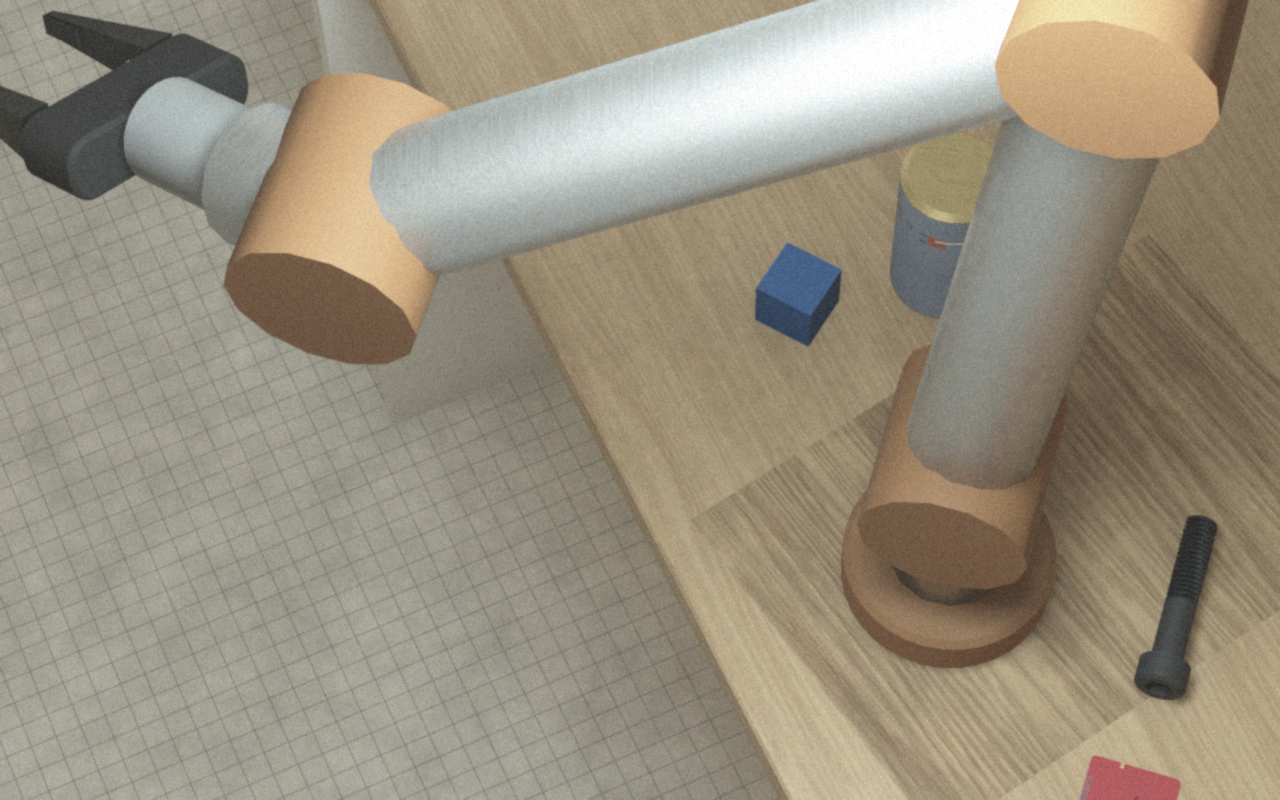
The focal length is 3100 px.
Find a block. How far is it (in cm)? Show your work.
Pixel: (797, 294)
Edge pixels: (778, 331), (816, 257)
Size in pixels = √((816 − 778)² + (331 − 257)²) = 83 px
Actual size ≈ 5.3 cm
Depth = focal length × actual size / size in pixels = 3100 × 5.3 / 83 = 198.0 cm
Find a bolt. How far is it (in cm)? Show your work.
Pixel: (1178, 614)
Edge pixels: (1156, 697), (1202, 515)
Size in pixels = √((1202 − 1156)² + (697 − 515)²) = 188 px
Actual size ≈ 11.6 cm
Depth = focal length × actual size / size in pixels = 3100 × 11.6 / 188 = 191.3 cm
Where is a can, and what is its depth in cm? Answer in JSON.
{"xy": [935, 217], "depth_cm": 185.8}
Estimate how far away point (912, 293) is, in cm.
194.4
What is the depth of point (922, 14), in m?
1.342
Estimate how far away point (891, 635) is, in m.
1.828
